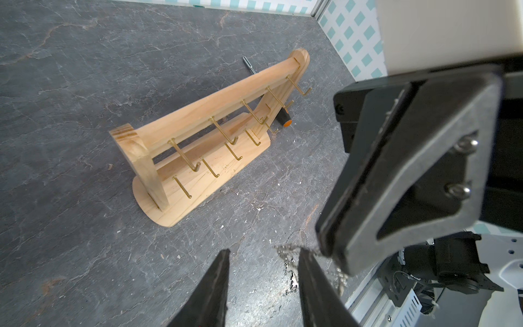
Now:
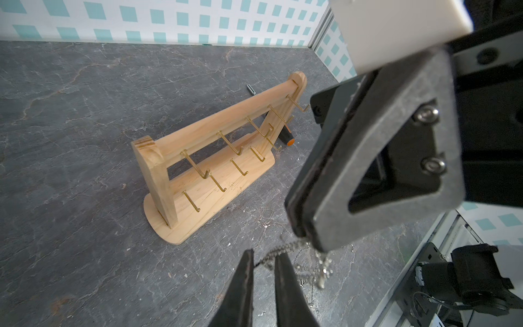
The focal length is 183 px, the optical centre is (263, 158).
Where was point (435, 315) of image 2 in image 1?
[411, 290]
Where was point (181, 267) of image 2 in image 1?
[174, 248]
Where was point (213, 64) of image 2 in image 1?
[206, 31]
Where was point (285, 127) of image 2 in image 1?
[283, 109]
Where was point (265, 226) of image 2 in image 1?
[259, 209]
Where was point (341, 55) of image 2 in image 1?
[346, 27]
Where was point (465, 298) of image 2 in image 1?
[441, 278]
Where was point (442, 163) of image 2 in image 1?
[467, 190]
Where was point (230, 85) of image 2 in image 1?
[225, 56]
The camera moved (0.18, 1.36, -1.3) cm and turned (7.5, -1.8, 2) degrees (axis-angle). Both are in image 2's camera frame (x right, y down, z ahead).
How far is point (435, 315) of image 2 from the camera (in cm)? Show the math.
Same point in image 1: (411, 290)
Lens distortion: small, but non-square pixels can throw off triangulation
Depth by eye: about 36.4 cm
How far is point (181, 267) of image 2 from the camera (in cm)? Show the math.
Same point in image 1: (174, 248)
Lens distortion: small, but non-square pixels can throw off triangulation
Depth by eye: about 26.2 cm
